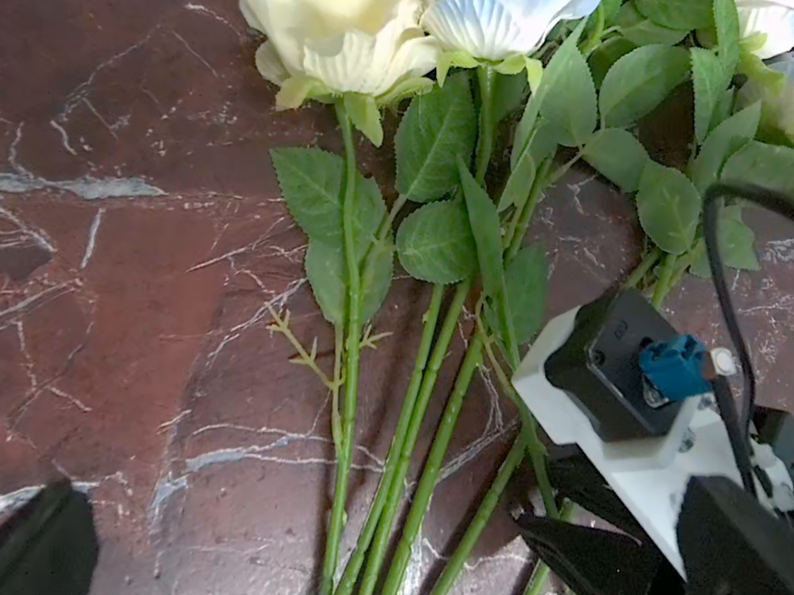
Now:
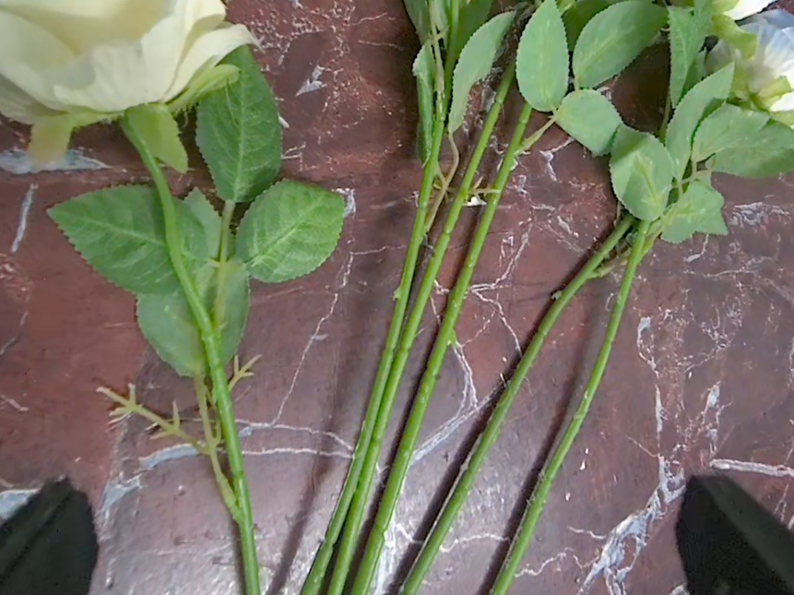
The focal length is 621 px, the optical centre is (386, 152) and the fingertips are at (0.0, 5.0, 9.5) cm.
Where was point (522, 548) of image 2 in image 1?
[546, 571]
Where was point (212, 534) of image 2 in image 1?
[250, 535]
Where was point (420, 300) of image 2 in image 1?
[448, 324]
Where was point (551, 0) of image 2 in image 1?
[577, 42]
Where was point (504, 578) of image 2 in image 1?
out of view
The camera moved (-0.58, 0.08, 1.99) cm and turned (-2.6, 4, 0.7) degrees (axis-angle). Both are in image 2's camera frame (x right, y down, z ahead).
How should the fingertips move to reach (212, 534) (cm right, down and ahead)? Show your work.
In image 1: (250, 535)
Lens distortion: small
With the camera's turn undone = (250, 535) rotated by (2.6, -4, -0.7) degrees = (213, 505)
Disparity in y = 505 − 534 = -29 px
Pixels from centre = 505 − 152 = 353 px
Depth = (focal length × move down − pixels from centre × move ahead) ÷ disparity = (621 × 0.08 − 353 × 1.99) ÷ (-29) = (49.68 − 702.47) ÷ (-29) = -652.79 ÷ (-29) = 22.5 cm
Right of the camera ≈ -6.3 cm
Down from the camera ≈ 13.0 cm
Offset = (right, down, depth) − fingertips = (-6.3, 13.0, 22.5) − (0.0, 5.0, 9.5) = (-6.3, 8.0, 13.0) cm
Would closing now pinch that exact spot? no
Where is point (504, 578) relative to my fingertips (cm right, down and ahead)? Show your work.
In image 1: out of view, so can't triangulate
Estimated depth ≈ 26.6 cm
Right of the camera ≈ 5.1 cm
Down from the camera ≈ 17.1 cm
Offset = (right, down, depth) − fingertips = (5.1, 17.1, 26.6) − (0.0, 5.0, 9.5) = (5.1, 12.1, 17.1) cm
Would closing now pinch that exact spot? no
